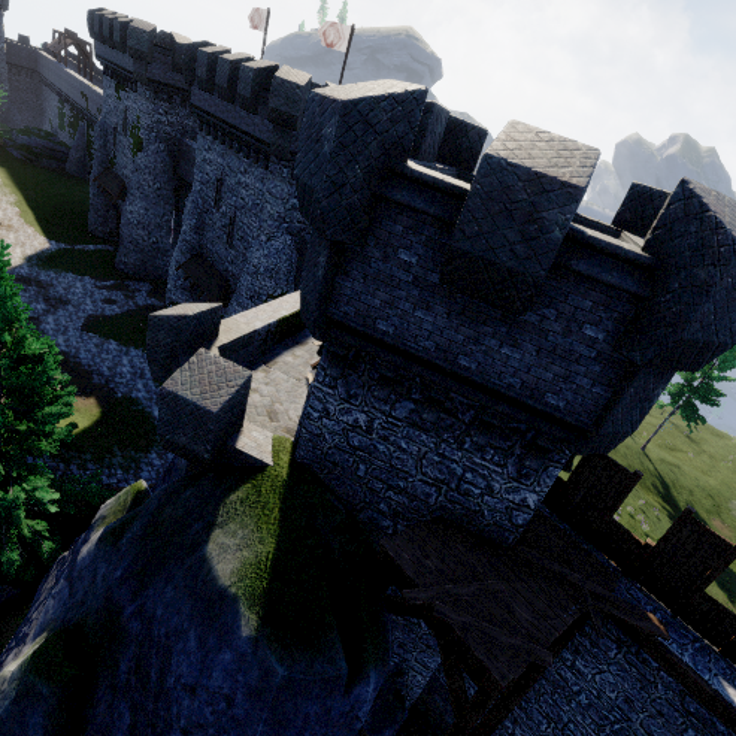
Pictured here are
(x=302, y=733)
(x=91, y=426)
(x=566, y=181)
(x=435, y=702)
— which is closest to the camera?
(x=566, y=181)

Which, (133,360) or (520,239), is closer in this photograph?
(520,239)

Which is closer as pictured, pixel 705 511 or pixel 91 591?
pixel 91 591

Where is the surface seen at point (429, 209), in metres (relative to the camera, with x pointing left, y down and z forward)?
(-0.91, -2.27, 7.12)

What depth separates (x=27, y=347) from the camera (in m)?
13.2

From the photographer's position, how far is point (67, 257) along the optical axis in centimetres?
4049

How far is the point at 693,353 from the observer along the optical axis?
255 inches

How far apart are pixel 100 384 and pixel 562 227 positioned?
2750 centimetres

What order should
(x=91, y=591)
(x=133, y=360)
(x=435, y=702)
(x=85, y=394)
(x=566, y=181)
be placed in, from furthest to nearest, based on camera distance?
(x=133, y=360)
(x=85, y=394)
(x=435, y=702)
(x=91, y=591)
(x=566, y=181)

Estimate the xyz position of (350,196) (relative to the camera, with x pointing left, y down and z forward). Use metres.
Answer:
(0.24, -2.48, 7.24)

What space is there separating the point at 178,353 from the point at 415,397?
679cm

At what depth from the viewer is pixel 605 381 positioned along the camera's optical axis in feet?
23.1

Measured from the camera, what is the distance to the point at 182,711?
8206 millimetres

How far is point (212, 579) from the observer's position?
876cm

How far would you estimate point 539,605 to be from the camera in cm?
808

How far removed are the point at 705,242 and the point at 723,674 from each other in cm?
767

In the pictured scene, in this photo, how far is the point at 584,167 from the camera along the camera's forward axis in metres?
6.32

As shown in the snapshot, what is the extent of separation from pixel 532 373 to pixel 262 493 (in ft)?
19.3

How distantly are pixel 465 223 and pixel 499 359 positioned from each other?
218 cm

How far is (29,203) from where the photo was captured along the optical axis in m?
48.0

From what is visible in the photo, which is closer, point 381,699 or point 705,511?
point 381,699

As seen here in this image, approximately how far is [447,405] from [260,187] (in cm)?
2063

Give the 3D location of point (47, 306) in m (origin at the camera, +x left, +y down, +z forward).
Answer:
(21.14, -3.89, 32.92)
